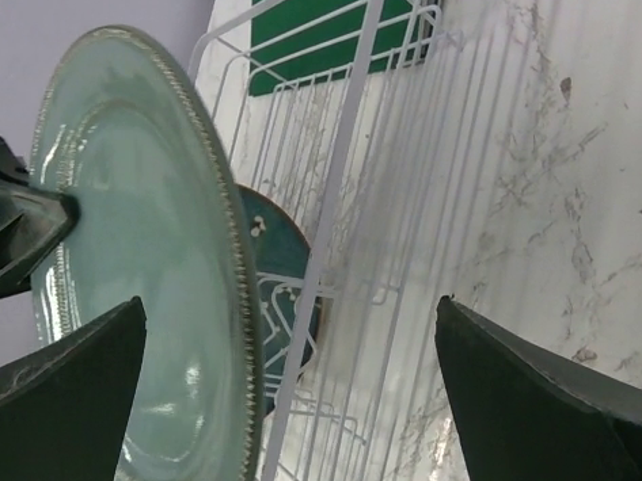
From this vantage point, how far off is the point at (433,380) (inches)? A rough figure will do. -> 14
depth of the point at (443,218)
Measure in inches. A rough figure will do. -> 15
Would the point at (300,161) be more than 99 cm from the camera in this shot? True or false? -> False
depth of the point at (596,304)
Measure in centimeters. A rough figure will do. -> 29
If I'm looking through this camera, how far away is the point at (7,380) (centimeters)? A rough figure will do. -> 9
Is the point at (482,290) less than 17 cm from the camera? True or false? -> False
